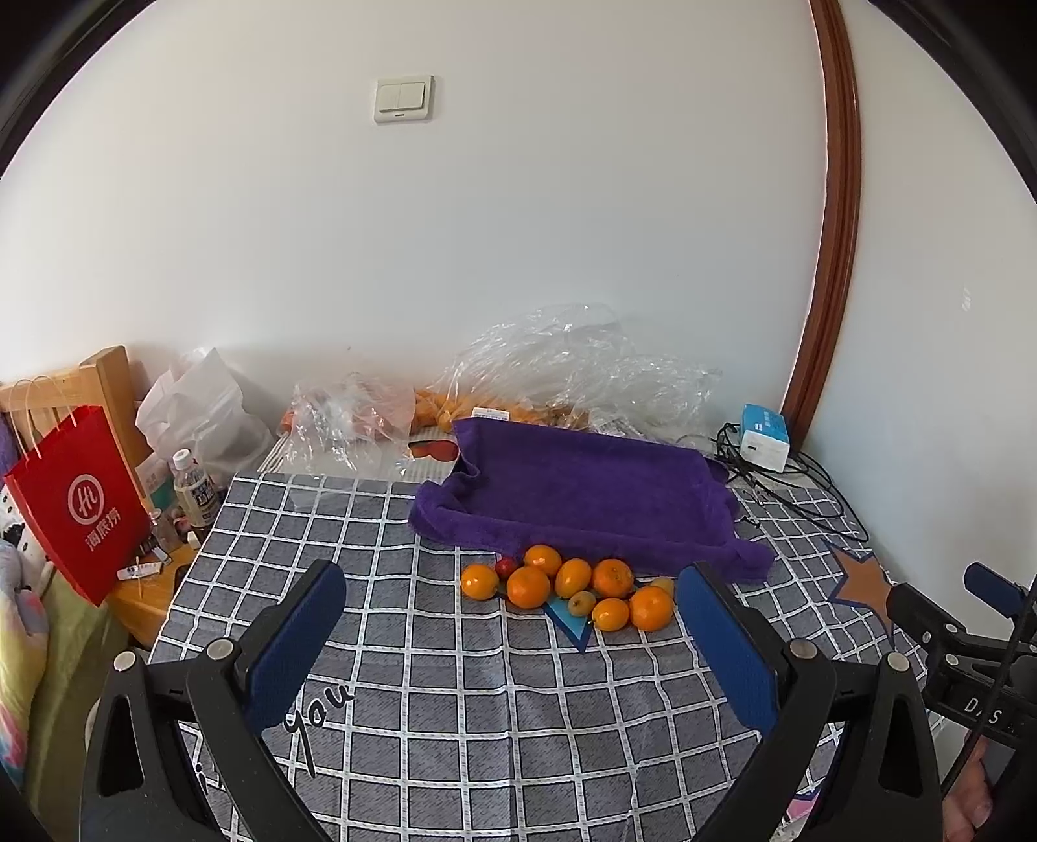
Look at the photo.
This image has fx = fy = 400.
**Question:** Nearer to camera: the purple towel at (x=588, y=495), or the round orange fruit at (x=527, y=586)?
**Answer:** the round orange fruit

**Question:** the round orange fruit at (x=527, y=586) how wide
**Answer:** 39 millimeters

